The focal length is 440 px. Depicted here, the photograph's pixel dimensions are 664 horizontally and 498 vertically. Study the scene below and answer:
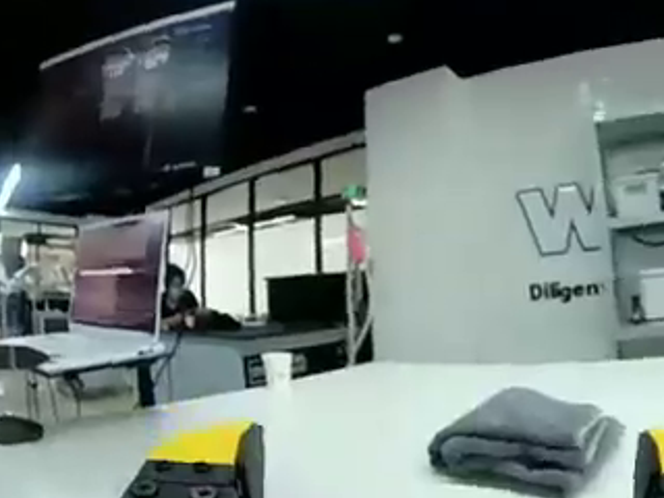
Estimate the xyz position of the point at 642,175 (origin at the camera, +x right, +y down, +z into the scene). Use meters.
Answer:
(1.594, -0.386, 1.849)

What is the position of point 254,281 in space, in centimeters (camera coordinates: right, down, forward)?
(-91.6, 37.3, 507.7)

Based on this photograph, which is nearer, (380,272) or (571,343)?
(571,343)

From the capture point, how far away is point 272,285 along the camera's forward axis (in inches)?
172.83

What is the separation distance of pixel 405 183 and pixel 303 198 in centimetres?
178.2

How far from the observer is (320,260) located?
14.678ft

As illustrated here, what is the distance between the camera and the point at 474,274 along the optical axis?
9.359 feet

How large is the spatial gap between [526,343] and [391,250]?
1.158m

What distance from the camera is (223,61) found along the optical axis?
2.443 feet

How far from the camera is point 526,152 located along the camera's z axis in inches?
106.86

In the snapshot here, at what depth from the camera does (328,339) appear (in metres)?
2.921

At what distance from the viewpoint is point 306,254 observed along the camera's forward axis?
4.625 m

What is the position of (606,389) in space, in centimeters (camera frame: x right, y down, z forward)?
(50.9, 27.9, 68.8)

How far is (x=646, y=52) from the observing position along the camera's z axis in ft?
7.158

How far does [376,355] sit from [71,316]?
2.533 m

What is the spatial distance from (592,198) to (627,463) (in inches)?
98.87

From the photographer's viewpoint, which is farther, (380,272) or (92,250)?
(380,272)

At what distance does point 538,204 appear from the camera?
2643 millimetres

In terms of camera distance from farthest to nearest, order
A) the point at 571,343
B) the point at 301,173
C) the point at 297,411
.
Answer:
the point at 301,173, the point at 571,343, the point at 297,411

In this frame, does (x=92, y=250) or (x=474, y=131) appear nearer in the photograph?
(x=92, y=250)

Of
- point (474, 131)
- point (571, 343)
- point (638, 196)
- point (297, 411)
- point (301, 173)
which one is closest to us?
point (297, 411)

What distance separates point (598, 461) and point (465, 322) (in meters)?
2.524

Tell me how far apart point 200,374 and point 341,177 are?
261.2 cm
